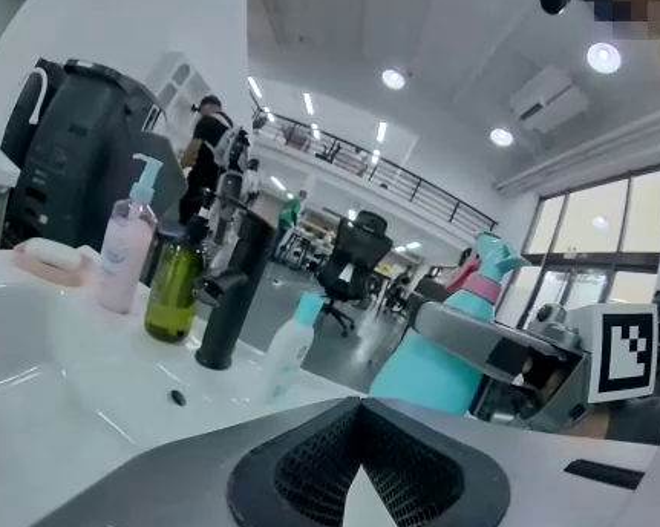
(1) is there a small teal-capped bottle here
Answer yes or no.
Solution: yes
(2) Depth estimate for the point at (x=374, y=112), please. Answer in cm. Roughly is fine. Write numbers in words.
Solution: five hundred thirty-eight centimetres
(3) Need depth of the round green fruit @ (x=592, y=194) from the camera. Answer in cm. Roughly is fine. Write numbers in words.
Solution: round green fruit not found
(4) For the log: distance between the point at (x=265, y=118) and the point at (x=440, y=100)? Answer in cm. Roughly is fine. Write numbers in words.
Solution: four hundred fifty-nine centimetres
(5) The olive bottle @ (x=173, y=288) — depth? Answer in cm. Roughly is fine. Write numbers in words.
Solution: twenty-four centimetres
